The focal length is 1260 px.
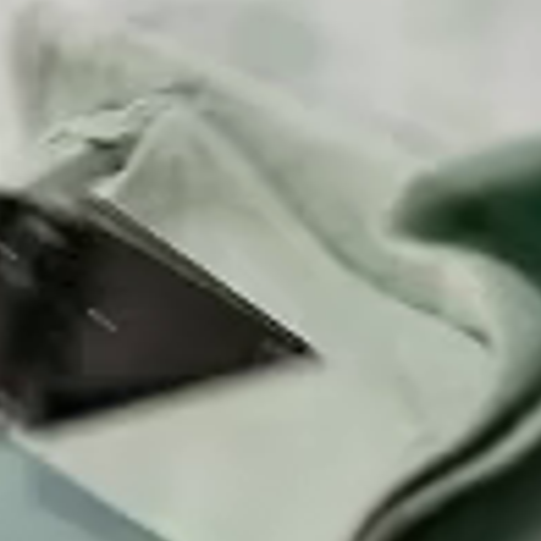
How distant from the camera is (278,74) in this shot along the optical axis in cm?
52.5

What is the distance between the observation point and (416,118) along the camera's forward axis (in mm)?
483

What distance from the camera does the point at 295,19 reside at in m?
0.526

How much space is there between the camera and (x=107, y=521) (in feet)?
1.771

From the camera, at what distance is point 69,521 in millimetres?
554

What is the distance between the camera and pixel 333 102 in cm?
50.7

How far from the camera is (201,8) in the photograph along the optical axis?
0.557 meters

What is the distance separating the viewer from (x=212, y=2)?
1.816 feet
